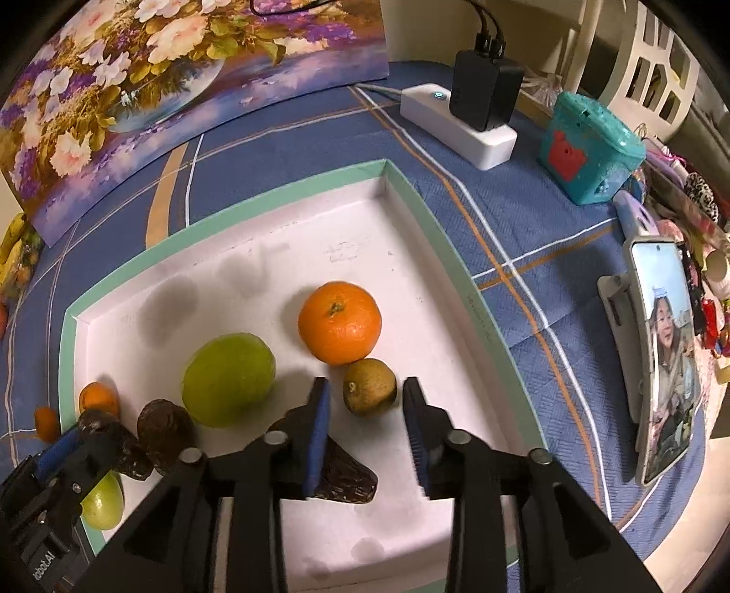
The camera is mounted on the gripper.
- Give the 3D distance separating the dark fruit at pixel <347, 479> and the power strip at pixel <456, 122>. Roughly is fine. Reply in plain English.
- The distance of the dark fruit at pixel <347, 479> from the power strip is about 26 centimeters.
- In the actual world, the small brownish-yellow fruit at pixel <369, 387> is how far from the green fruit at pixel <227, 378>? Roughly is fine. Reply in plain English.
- The distance of the small brownish-yellow fruit at pixel <369, 387> from the green fruit at pixel <227, 378> is about 6 centimeters.
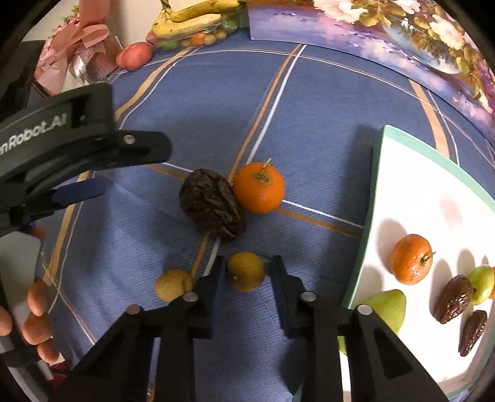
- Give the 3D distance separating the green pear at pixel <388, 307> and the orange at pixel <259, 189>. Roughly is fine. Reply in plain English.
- The distance of the green pear from the orange is about 11 centimeters.
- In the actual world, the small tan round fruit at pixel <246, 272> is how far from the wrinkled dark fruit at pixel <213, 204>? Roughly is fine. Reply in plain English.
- The distance of the small tan round fruit at pixel <246, 272> from the wrinkled dark fruit at pixel <213, 204> is about 5 centimeters.
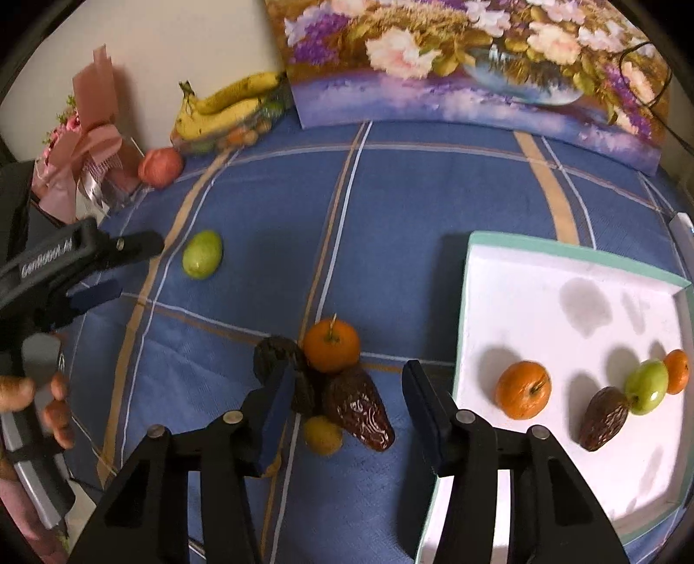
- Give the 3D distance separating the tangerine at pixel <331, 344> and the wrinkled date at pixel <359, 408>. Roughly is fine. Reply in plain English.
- The distance of the tangerine from the wrinkled date is about 4 centimeters.
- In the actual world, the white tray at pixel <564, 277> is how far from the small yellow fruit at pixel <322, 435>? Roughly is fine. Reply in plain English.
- The distance of the white tray from the small yellow fruit is about 21 centimeters.
